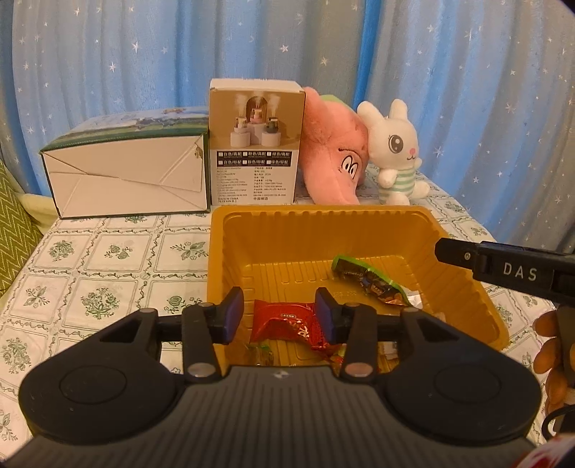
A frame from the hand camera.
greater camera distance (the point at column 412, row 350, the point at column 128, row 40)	The point at column 128, row 40.
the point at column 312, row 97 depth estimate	363 mm.
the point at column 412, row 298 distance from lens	256 mm.
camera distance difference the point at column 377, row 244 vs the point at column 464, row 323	104 mm.
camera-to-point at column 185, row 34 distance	533 mm.
